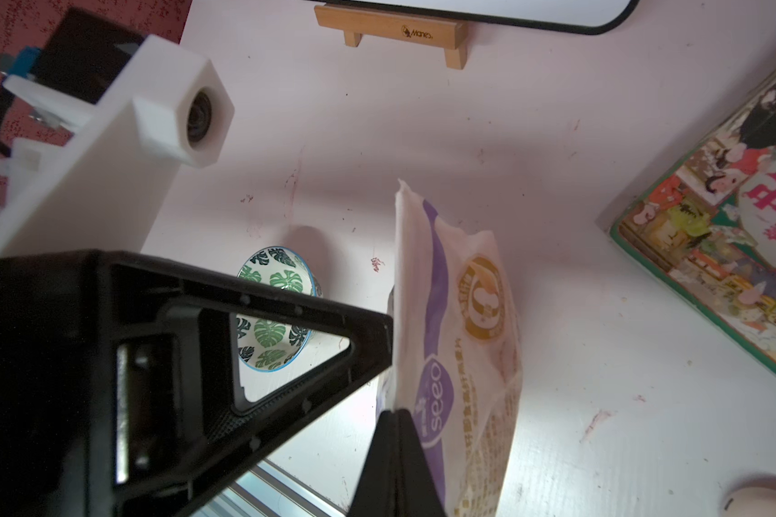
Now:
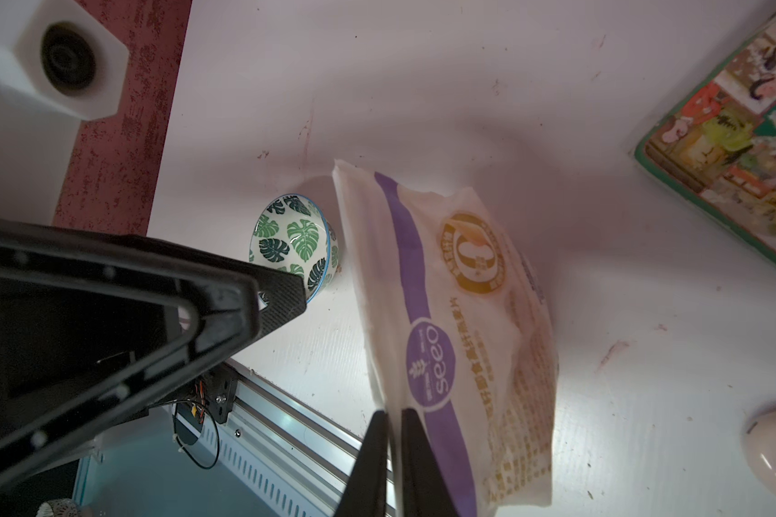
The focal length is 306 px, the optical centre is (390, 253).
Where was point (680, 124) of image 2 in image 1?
[648, 209]
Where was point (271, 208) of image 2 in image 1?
[254, 259]
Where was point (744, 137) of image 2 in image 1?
[703, 225]
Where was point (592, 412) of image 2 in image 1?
[579, 483]
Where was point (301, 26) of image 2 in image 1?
[292, 77]
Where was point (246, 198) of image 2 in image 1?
[226, 241]
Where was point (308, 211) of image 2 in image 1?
[293, 263]
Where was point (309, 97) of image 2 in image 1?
[297, 146]
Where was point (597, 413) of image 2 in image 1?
[584, 484]
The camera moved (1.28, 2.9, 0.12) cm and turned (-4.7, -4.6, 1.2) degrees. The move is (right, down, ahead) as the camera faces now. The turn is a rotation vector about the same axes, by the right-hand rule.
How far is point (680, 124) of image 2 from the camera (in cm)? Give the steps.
Same point in image 1: (648, 209)
Lens distortion: small, but non-square pixels can throw off triangulation
Estimated depth ≈ 21.2 cm
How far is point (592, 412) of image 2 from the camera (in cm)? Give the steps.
Same point in image 1: (579, 483)
Lens distortion: small, but non-square pixels can throw off triangulation
Estimated depth ≈ 23.4 cm
